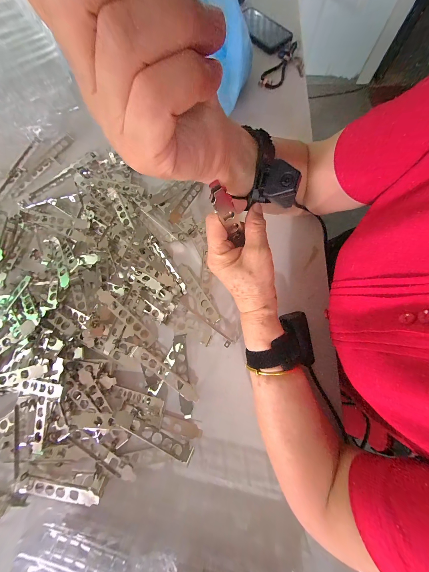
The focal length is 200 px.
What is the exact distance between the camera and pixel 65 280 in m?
0.319

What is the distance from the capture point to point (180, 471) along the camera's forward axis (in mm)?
279

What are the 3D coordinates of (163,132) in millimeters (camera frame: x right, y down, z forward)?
(-25, -75, 97)

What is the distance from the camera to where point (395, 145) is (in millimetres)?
219

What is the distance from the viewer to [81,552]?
22.9 centimetres

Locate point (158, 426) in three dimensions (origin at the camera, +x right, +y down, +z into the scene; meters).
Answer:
(-0.080, 0.200, 0.282)

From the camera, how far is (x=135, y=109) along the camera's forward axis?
0.090m

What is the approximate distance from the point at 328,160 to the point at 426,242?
0.150 m

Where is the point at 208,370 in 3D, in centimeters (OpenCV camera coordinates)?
(-1.0, 13.2, 31.1)

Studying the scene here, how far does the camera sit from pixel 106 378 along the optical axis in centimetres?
29.8

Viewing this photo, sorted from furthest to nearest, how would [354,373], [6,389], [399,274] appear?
[6,389], [354,373], [399,274]

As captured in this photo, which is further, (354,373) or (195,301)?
(195,301)

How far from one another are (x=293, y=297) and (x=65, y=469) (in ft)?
1.387

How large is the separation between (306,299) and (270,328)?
0.456 feet

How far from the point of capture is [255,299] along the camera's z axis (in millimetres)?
228

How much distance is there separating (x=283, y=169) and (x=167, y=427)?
1.156 feet

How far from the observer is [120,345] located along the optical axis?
319 millimetres

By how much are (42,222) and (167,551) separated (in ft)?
1.694

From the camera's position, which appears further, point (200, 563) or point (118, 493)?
point (118, 493)

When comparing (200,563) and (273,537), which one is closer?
(200,563)

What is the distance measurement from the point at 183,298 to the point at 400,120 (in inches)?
13.48

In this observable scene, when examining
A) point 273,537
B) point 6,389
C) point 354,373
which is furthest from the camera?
point 6,389

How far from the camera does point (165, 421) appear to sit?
288 mm
